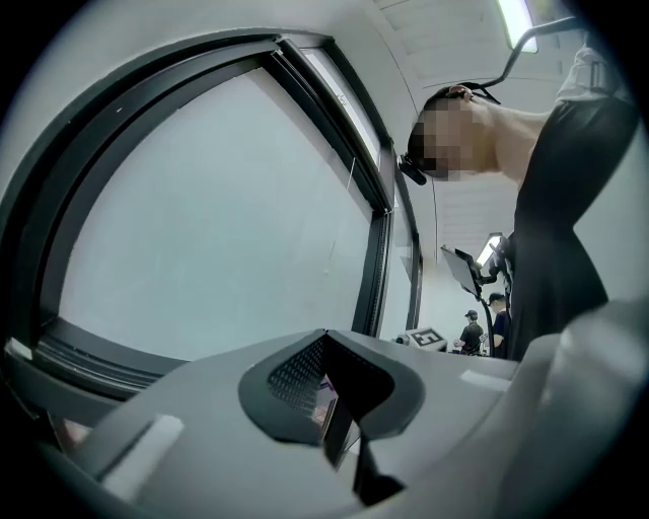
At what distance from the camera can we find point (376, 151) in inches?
40.97

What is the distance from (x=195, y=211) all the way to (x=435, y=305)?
3241 millimetres

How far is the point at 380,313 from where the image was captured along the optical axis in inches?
25.22

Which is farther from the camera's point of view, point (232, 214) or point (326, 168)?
point (326, 168)

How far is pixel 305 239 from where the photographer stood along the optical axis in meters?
0.414

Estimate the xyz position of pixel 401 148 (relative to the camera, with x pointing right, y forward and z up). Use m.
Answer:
(0.716, 1.165, 1.031)

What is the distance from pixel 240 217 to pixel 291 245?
0.140 m

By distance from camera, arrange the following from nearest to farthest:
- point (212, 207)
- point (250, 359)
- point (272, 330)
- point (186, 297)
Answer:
1. point (250, 359)
2. point (186, 297)
3. point (212, 207)
4. point (272, 330)

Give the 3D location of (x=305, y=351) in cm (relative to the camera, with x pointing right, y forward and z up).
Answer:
(-1.1, 8.2, -5.5)

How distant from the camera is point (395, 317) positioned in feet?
4.474

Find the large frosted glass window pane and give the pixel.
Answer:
[213,223]

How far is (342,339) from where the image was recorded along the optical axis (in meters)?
0.091

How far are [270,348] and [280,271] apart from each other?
0.925ft

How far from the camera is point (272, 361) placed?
0.214ft

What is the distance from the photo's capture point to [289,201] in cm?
36.9

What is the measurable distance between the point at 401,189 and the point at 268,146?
1.696 m

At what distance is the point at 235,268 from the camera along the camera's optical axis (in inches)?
10.52

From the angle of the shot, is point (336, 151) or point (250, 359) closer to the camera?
point (250, 359)
